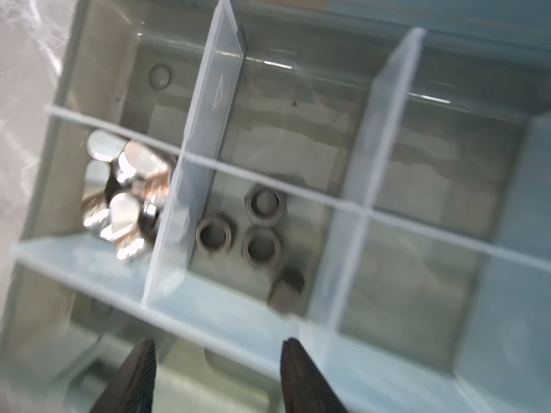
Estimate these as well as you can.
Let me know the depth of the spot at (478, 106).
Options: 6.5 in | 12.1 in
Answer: 6.5 in
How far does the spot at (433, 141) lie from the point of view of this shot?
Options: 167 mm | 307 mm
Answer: 167 mm
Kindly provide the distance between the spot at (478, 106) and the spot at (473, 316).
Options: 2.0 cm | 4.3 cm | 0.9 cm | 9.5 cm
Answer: 9.5 cm
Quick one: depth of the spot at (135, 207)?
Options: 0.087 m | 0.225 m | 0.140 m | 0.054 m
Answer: 0.140 m
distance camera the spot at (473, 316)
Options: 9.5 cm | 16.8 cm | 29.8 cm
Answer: 16.8 cm
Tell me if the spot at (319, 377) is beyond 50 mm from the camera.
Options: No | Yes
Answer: Yes
